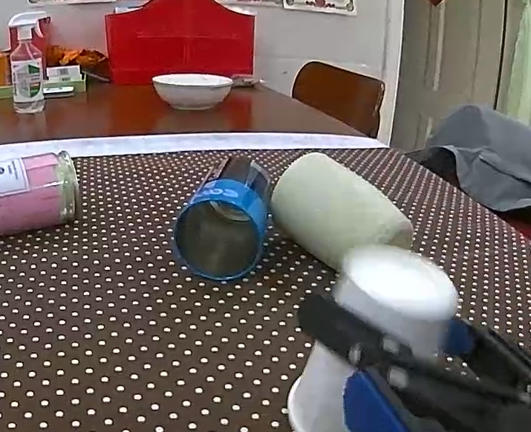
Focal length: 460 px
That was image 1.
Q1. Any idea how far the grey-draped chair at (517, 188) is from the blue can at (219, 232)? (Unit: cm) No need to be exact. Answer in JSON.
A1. {"value_cm": 66}

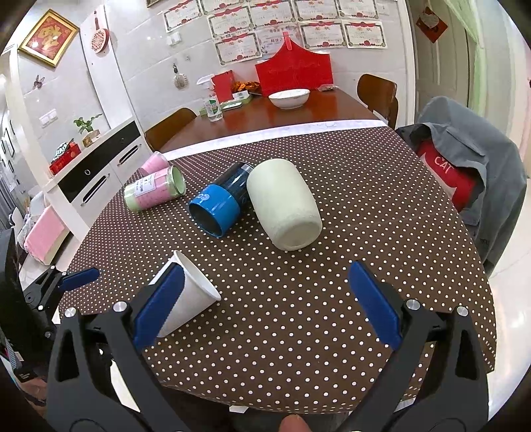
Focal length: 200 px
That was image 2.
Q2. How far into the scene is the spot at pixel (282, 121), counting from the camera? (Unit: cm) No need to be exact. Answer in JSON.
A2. {"value_cm": 62}

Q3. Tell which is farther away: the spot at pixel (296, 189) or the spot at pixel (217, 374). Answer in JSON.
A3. {"value": "spot at pixel (296, 189)"}

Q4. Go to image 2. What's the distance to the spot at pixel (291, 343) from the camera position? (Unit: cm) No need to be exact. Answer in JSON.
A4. {"value_cm": 17}

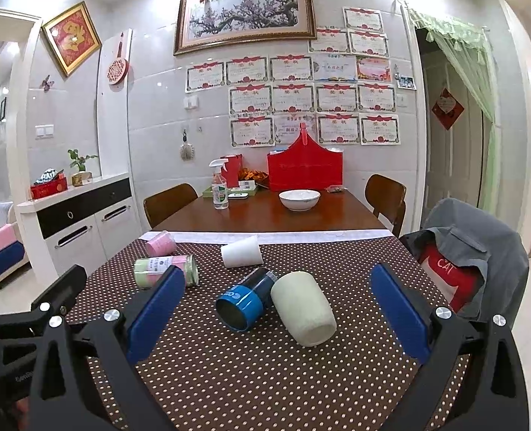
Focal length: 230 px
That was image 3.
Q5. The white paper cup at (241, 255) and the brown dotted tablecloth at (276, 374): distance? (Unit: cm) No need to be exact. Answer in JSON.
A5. {"value_cm": 29}

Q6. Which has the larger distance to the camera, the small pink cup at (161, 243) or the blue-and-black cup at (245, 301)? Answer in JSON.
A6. {"value": "small pink cup"}

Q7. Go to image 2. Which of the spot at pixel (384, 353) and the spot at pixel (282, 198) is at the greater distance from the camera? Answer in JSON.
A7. {"value": "spot at pixel (282, 198)"}

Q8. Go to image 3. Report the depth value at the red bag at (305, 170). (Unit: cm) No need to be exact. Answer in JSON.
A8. {"value_cm": 122}

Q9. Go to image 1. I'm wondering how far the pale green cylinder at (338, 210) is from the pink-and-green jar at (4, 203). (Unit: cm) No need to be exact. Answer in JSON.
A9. {"value_cm": 27}

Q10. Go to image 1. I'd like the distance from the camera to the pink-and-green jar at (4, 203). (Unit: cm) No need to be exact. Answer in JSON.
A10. {"value_cm": 34}

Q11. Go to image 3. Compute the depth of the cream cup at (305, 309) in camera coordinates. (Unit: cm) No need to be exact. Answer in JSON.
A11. {"value_cm": 30}

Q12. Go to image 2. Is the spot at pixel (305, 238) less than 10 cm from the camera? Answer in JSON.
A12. {"value": false}

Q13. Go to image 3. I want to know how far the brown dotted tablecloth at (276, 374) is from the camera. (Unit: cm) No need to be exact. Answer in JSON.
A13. {"value_cm": 26}

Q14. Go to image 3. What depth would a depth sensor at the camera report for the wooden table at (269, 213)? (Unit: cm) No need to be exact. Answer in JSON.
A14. {"value_cm": 92}

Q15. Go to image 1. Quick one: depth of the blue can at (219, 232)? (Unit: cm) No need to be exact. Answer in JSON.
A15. {"value_cm": 34}

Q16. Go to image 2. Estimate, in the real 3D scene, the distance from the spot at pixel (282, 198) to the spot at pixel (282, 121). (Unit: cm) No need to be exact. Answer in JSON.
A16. {"value_cm": 47}

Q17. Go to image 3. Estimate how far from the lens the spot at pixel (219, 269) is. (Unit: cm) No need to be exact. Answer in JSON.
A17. {"value_cm": 53}

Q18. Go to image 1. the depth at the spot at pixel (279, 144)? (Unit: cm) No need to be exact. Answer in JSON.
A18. {"value_cm": 71}

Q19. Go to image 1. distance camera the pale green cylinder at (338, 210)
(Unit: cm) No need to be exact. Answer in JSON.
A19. {"value_cm": 35}

